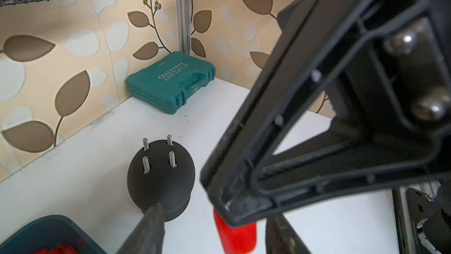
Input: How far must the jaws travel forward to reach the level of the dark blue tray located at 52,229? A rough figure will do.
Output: around 5 inches
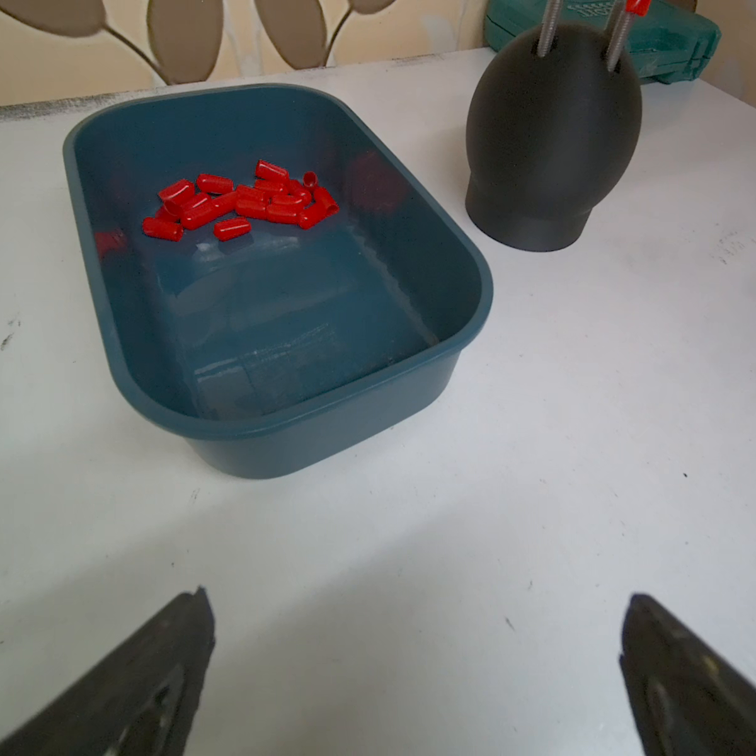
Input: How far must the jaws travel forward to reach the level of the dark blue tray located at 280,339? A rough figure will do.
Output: around 7 inches
